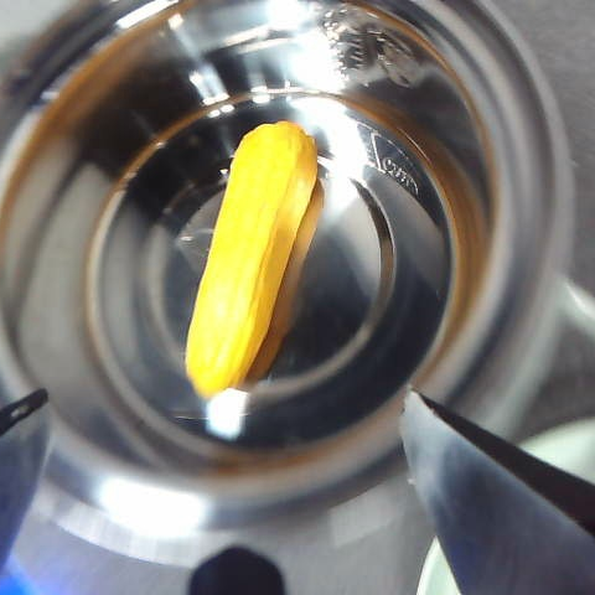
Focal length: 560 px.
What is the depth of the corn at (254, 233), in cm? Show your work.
Real size ≈ 13.3 cm
Opposite edges: (203, 396), (289, 123)
Size in the image = sqrt((289 - 203)^2 + (396 - 123)^2) = 286 px
Distance = focal length * real size / size in the image = 560 * 13.3 / 286 = 26.0 cm
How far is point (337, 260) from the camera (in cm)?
31.1
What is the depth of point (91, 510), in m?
0.191
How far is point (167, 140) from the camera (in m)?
0.316
